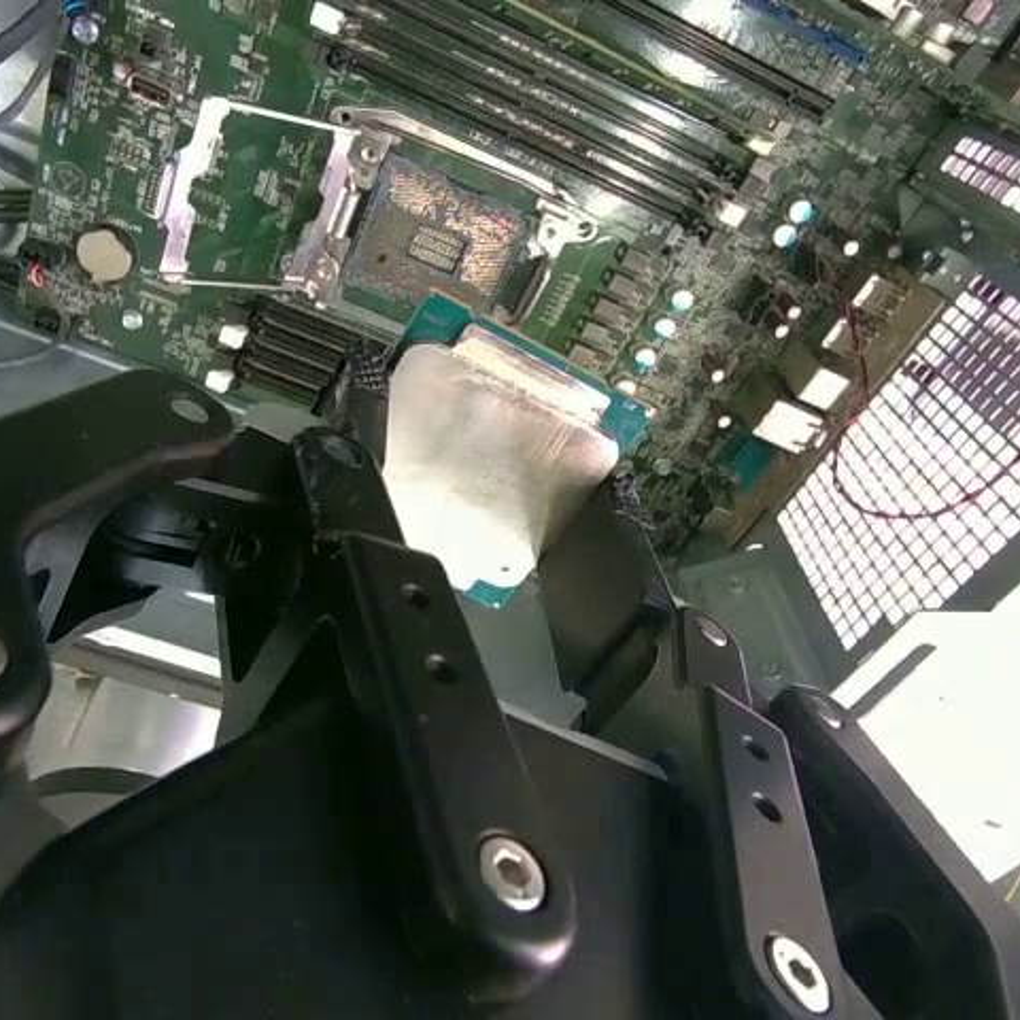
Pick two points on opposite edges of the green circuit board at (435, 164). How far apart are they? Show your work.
Actual span ≈ 28.0 cm
Endpoints: (88, 45), (837, 303)
Span in the image = √((837 - 88)² + (303 - 45)²) = 792 px
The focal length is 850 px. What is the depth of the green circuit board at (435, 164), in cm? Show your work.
Distance = focal length · actual span / span in the image = 850 · 28.0 / 792 = 30.1 cm
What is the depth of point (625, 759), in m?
0.088
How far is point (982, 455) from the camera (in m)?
0.249
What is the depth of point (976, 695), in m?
0.446
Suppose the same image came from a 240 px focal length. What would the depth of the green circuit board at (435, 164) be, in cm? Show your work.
Distance = focal length · actual span / span in the image = 240 · 28.0 / 792 = 8.5 cm
